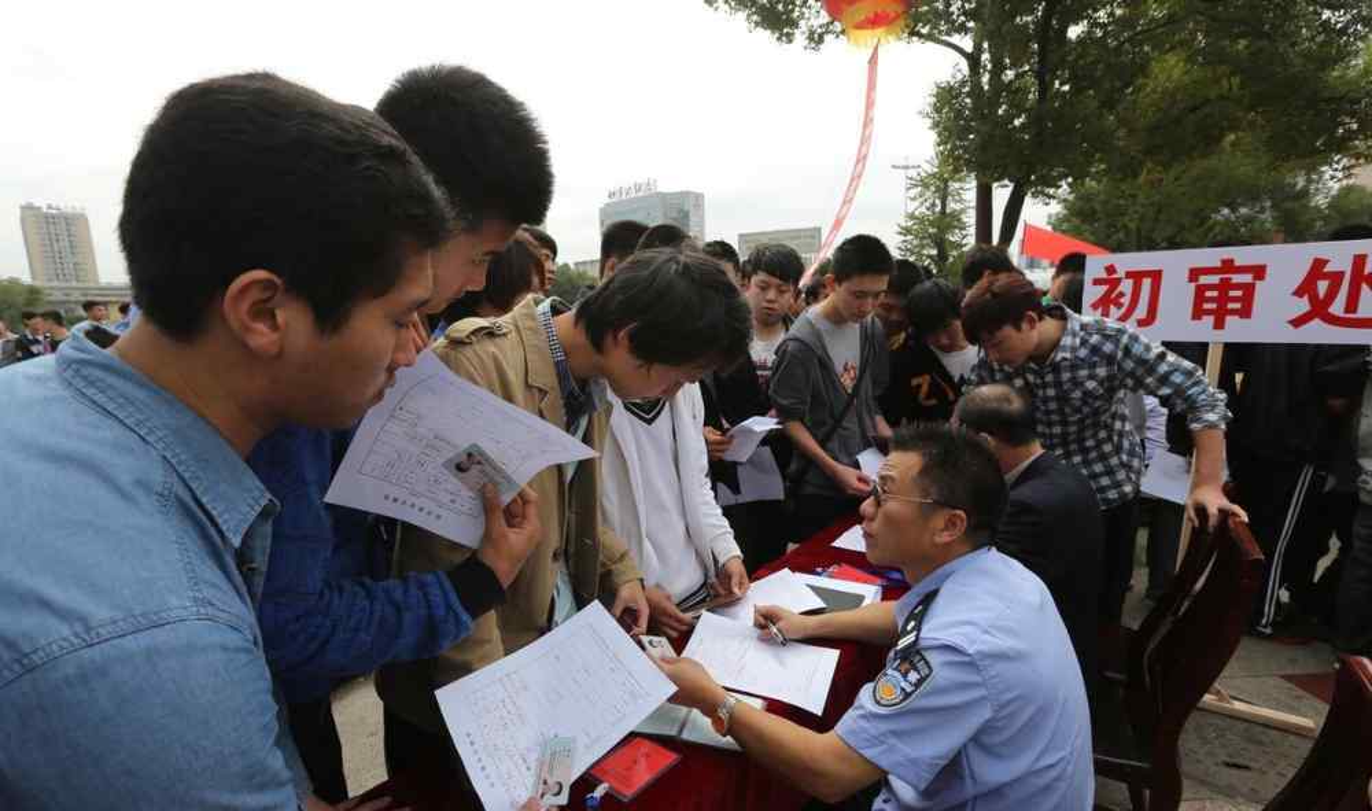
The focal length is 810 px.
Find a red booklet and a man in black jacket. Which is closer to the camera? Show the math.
Red booklet: pixel (634, 767), depth ≈ 118.2 cm
Man in black jacket: pixel (1044, 512), depth ≈ 172.5 cm
Comparison: 118.2 < 172.5
Closer to the camera: red booklet
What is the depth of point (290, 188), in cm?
66.6
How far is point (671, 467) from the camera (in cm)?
177.2
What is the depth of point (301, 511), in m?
0.923
